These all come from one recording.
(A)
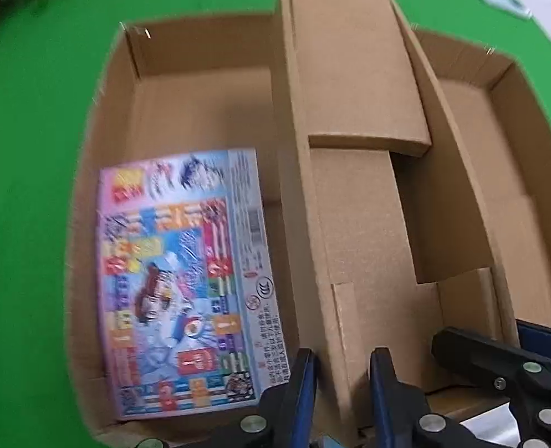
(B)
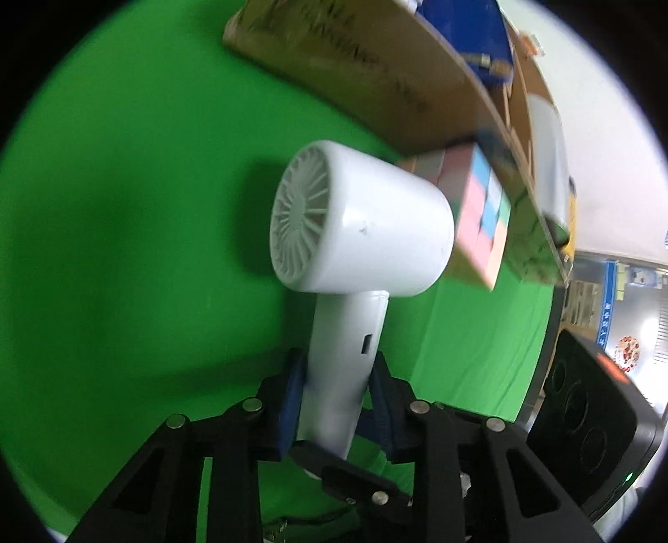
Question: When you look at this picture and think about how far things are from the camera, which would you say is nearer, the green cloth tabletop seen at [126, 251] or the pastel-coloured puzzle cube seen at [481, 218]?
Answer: the green cloth tabletop

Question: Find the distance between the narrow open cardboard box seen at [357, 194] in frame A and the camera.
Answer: 157 mm

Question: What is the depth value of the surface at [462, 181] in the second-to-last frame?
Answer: 144 mm

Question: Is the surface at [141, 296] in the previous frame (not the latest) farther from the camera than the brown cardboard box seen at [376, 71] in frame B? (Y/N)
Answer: Y

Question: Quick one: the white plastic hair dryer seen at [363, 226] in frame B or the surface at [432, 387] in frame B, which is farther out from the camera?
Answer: the surface at [432, 387] in frame B

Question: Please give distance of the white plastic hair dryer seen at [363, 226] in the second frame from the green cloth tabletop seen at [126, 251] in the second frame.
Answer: 83 mm

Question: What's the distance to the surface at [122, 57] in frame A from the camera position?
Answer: 271 mm

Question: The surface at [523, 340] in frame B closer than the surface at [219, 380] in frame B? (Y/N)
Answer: N

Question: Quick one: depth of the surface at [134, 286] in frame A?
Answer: 224 mm

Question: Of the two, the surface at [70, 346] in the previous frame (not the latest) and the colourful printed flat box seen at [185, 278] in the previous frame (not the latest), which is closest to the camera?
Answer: the surface at [70, 346] in the previous frame (not the latest)

